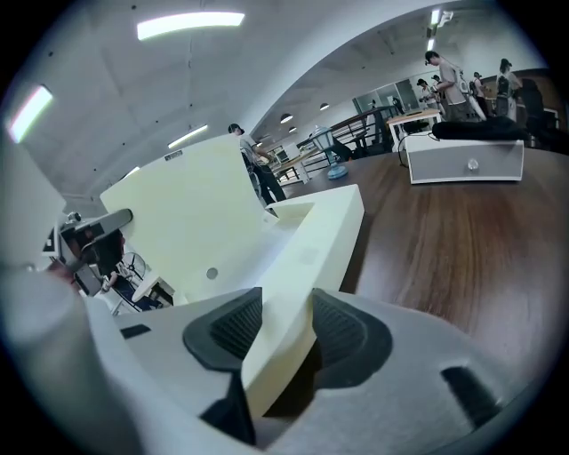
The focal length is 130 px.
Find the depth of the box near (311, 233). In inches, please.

5.9 in

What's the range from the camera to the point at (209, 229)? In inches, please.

9.7 in

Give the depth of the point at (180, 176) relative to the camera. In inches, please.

8.4 in

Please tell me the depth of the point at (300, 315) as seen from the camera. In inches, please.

3.9 in

